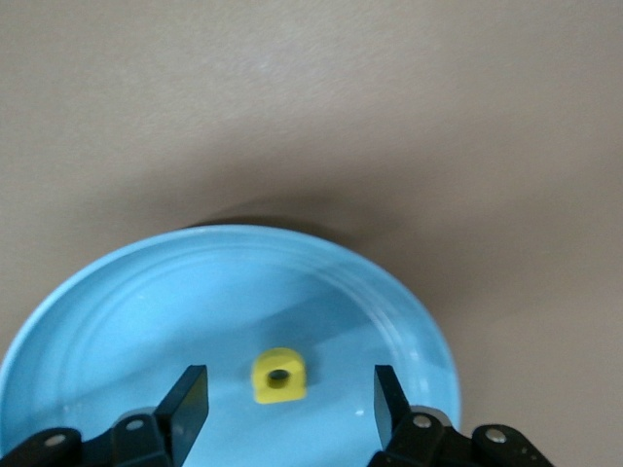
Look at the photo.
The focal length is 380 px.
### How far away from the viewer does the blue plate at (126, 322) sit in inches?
6.5 inches.

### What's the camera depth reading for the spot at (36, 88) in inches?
5.6 inches.

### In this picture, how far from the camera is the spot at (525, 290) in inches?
7.4 inches.

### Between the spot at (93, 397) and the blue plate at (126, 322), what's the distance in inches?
1.6 inches.

